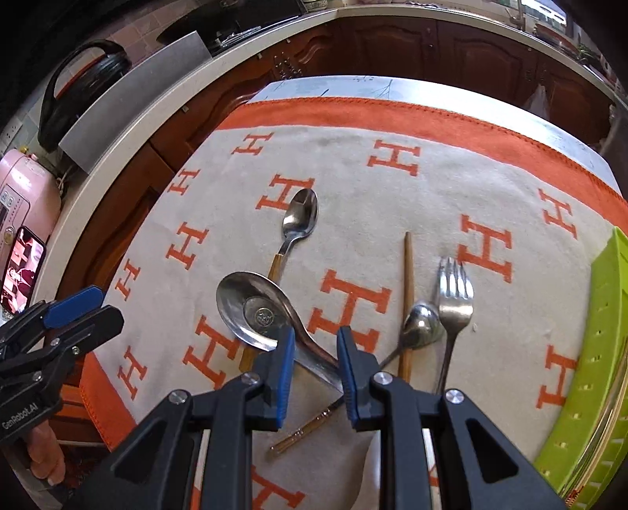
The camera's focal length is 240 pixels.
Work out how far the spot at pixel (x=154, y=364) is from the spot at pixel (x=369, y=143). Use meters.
Roughly 0.29 m.
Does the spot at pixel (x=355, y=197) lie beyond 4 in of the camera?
Yes
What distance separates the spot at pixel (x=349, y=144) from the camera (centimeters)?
Somewhere near 21 cm.
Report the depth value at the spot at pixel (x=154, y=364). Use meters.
0.17 m or so.
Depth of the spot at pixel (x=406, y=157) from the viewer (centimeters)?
Around 19 cm.
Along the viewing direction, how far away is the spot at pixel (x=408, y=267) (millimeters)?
149 mm from the camera.
